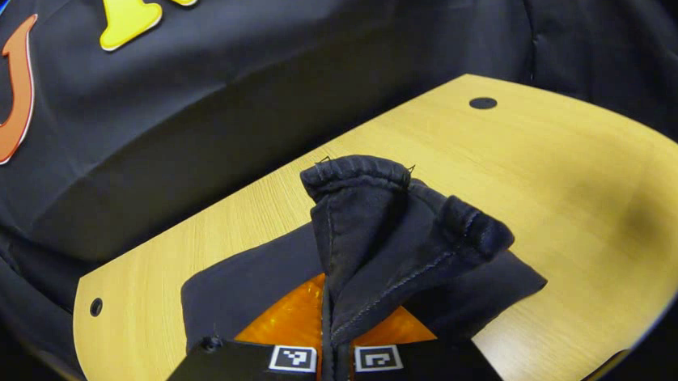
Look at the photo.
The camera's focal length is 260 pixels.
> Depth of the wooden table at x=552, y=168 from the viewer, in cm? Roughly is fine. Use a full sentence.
The wooden table at x=552, y=168 sits 25 cm from the camera.
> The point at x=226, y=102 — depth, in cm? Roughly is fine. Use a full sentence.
The point at x=226, y=102 is at a depth of 38 cm.
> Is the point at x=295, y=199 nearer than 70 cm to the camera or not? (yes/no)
Yes
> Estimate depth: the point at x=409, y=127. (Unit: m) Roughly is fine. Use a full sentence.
The point at x=409, y=127 appears at a camera distance of 0.44 m.
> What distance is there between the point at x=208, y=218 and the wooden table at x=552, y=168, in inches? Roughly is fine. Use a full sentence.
The segment joining the point at x=208, y=218 and the wooden table at x=552, y=168 has a length of 21 in.
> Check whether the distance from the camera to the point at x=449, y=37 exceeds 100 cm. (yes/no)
No
